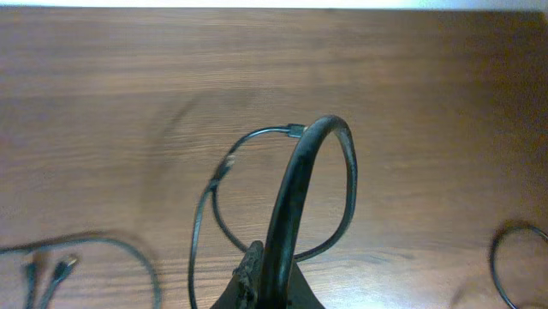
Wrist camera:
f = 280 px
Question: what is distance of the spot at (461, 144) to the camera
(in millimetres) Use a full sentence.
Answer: From where the picture was taken, the spot at (461, 144) is about 456 millimetres away.

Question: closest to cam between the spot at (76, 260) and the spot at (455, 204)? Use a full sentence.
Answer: Between the spot at (76, 260) and the spot at (455, 204), the one more in the foreground is the spot at (76, 260).

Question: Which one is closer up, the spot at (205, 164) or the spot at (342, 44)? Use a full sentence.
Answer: When the spot at (205, 164) and the spot at (342, 44) are compared by distance to the camera, the closer is the spot at (205, 164).

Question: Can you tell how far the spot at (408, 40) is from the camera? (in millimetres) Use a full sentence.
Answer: The spot at (408, 40) lies at roughly 494 millimetres from the camera.

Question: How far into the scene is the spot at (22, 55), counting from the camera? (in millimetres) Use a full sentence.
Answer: Relative to the camera, the spot at (22, 55) sits at a depth of 399 millimetres.

